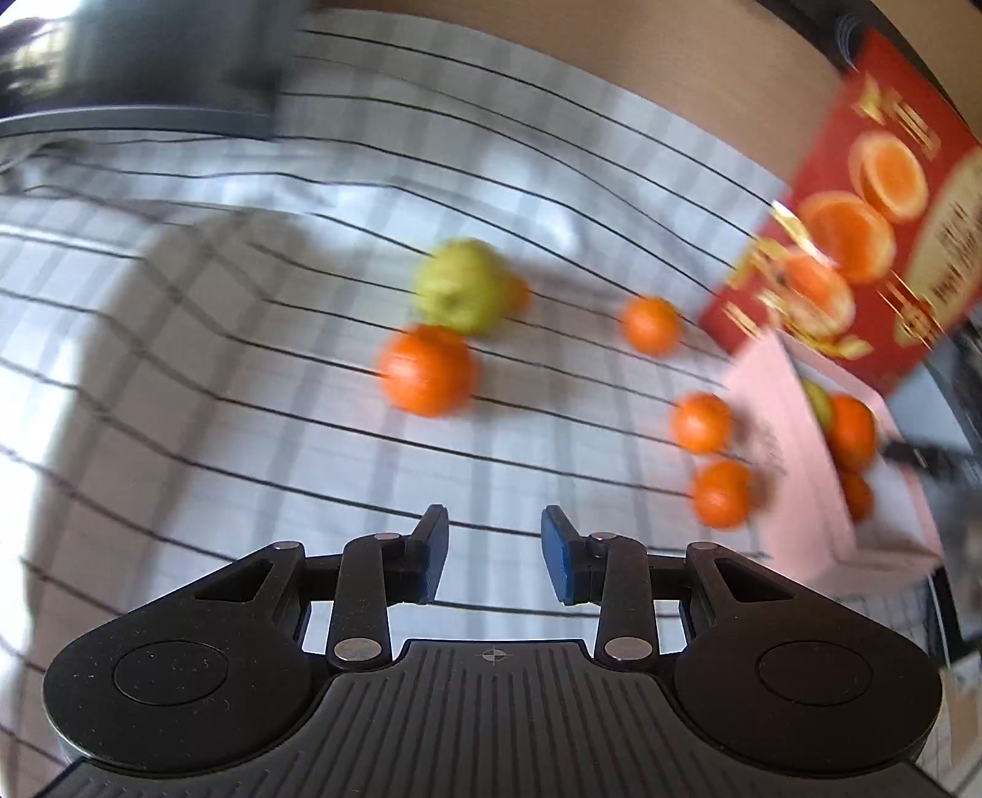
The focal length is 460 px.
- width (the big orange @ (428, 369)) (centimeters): 4.5
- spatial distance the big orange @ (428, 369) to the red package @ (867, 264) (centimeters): 36.6
